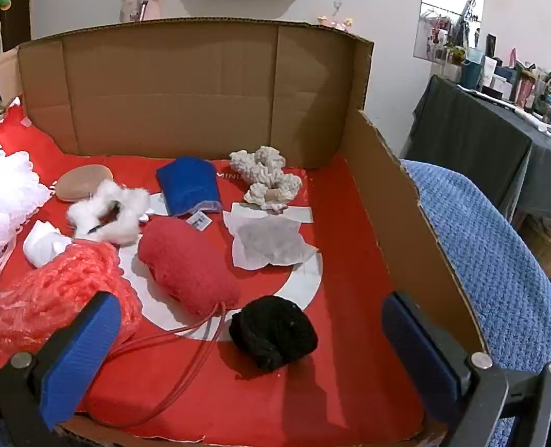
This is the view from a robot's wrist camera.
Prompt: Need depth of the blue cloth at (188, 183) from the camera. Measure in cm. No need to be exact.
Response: 25 centimetres

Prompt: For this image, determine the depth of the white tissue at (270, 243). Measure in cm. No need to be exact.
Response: 21 centimetres

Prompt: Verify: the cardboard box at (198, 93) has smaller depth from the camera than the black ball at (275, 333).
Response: No

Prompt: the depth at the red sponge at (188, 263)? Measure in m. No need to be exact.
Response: 0.16 metres

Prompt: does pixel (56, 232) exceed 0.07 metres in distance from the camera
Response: Yes

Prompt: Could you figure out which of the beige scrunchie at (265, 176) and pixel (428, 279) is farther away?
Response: The beige scrunchie at (265, 176)

